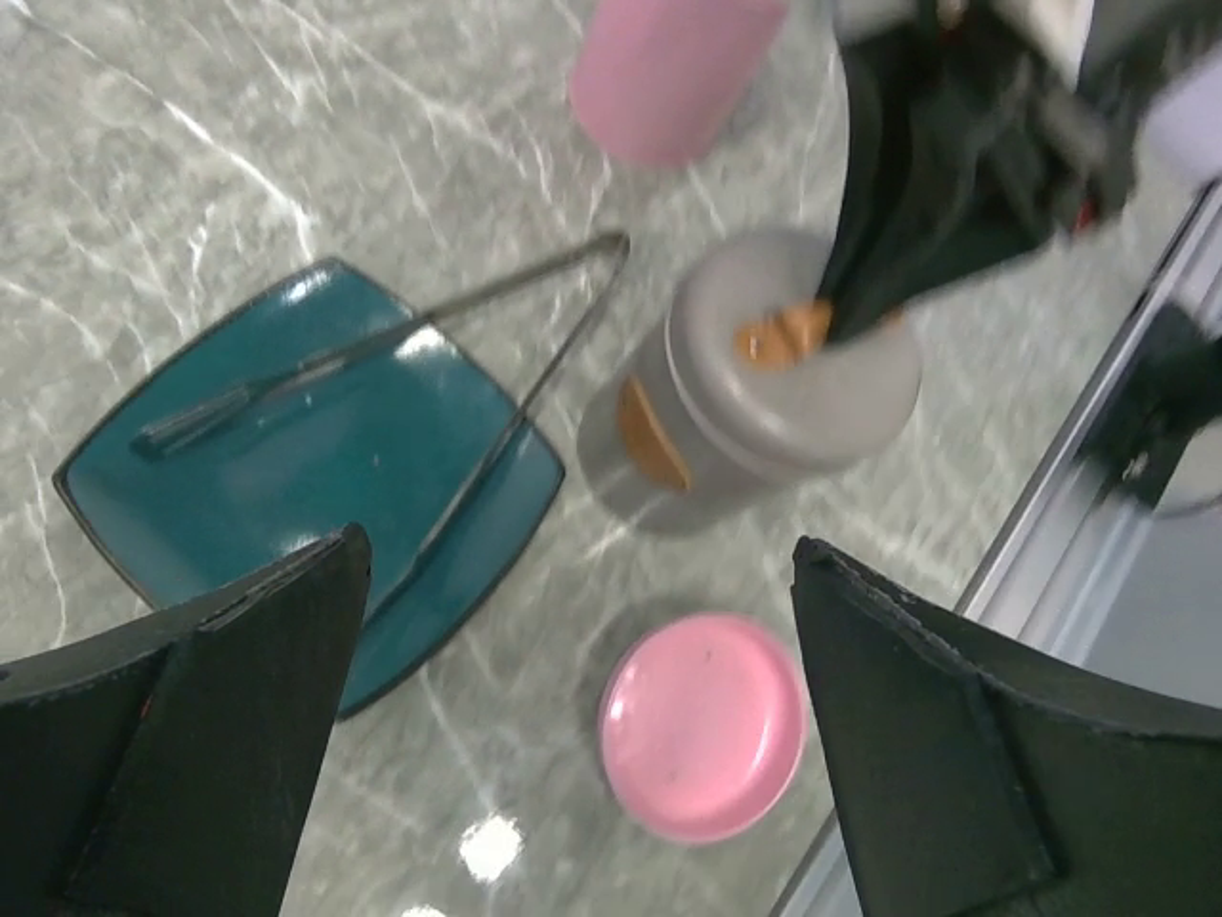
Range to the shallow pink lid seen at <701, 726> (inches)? It's 15.6 inches away.
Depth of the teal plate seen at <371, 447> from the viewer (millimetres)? The camera is 372 millimetres from the teal plate seen at <371, 447>.
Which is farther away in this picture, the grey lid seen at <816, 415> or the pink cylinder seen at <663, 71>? The pink cylinder is more distant.
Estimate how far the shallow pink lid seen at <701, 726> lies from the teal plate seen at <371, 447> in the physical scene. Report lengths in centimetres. roughly 22.5 centimetres
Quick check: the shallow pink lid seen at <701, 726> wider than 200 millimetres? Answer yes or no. No.
